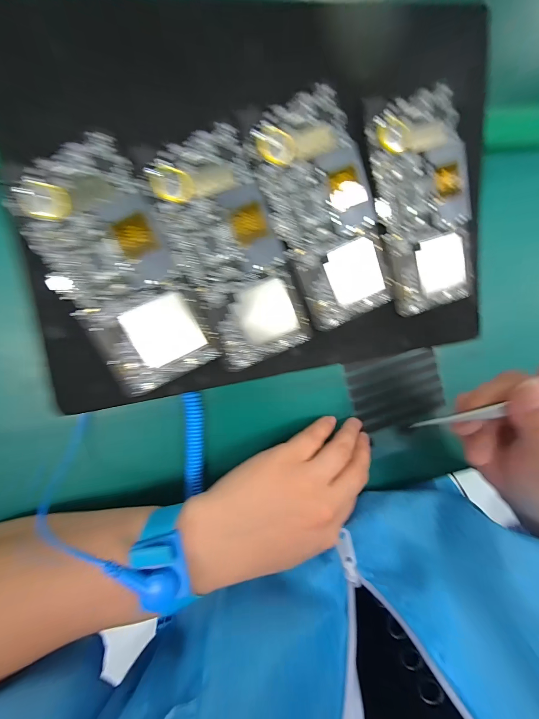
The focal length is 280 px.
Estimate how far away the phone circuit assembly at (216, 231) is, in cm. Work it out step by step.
Edge pixels: (185, 141), (272, 356)
Real span ≈ 16.2 cm
Apparent span = sqrt((272 - 185)^2 + (356 - 141)^2) = 232 px
Distance from the camera = focal length * real span / apparent span = 280 * 16.2 / 232 = 19.6 cm
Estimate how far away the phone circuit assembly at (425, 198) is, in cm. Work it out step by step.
Edge pixels: (414, 92), (444, 305)
Real span ≈ 16.9 cm
Apparent span = sqrt((444 - 414)^2 + (305 - 92)^2) = 215 px
Distance from the camera = focal length * real span / apparent span = 280 * 16.9 / 215 = 22.0 cm
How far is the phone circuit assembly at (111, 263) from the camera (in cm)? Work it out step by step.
Edge pixels: (53, 155), (169, 382)
Real span ≈ 16.8 cm
Apparent span = sqrt((169 - 53)^2 + (382 - 155)^2) = 255 px
Distance from the camera = focal length * real span / apparent span = 280 * 16.8 / 255 = 18.4 cm
